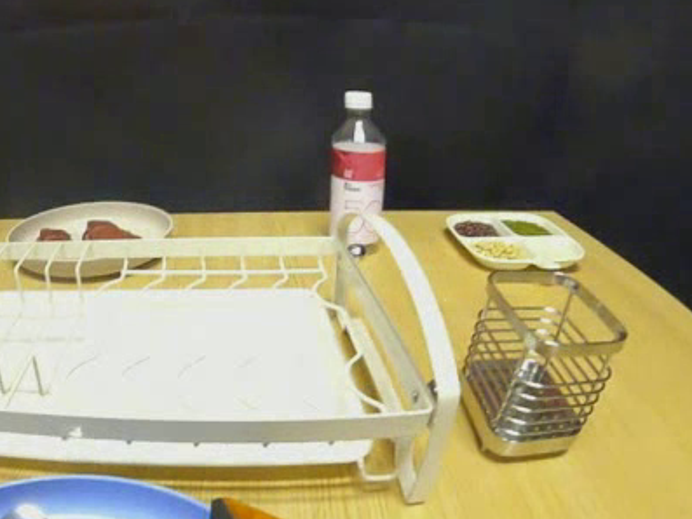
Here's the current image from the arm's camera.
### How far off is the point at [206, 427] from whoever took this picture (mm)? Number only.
262

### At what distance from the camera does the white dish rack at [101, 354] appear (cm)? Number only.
40.6

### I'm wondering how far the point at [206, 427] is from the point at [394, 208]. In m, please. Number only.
0.672

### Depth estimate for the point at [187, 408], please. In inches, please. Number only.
14.2

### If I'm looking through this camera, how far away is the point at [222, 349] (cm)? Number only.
43.5

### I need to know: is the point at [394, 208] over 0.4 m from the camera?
yes

